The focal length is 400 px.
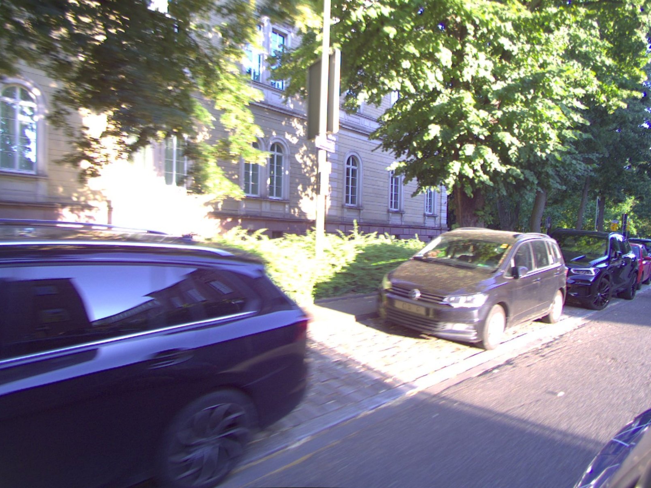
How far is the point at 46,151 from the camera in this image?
1506 centimetres

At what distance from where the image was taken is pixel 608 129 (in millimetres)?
21379

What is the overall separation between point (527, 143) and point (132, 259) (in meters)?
12.2

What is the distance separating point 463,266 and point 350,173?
21867 mm

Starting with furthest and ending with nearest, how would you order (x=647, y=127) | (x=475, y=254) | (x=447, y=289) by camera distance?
(x=647, y=127), (x=475, y=254), (x=447, y=289)

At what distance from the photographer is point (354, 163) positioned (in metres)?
28.5

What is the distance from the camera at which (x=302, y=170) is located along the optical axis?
24856mm

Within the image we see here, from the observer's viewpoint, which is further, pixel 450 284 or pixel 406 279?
pixel 406 279

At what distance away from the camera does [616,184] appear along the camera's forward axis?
23.8m

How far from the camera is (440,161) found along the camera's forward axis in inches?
502

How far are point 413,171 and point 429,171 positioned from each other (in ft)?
1.65

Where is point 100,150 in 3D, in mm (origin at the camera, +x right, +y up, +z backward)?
(-5424, 2178, -9395)

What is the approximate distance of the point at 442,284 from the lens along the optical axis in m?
5.78

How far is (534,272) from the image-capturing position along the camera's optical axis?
668 cm

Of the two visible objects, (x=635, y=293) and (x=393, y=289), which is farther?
(x=635, y=293)

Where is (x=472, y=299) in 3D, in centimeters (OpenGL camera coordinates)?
(199, -72, -562)

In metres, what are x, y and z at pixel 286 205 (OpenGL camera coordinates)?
(-2.35, 2.23, -23.86)

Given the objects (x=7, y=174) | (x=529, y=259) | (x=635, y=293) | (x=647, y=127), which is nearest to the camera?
(x=529, y=259)

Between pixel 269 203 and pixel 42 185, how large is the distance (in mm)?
11131

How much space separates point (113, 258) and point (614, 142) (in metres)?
25.5

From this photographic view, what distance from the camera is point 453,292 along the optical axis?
561 cm

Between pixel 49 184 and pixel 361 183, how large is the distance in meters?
18.6

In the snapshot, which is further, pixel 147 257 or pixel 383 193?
pixel 383 193
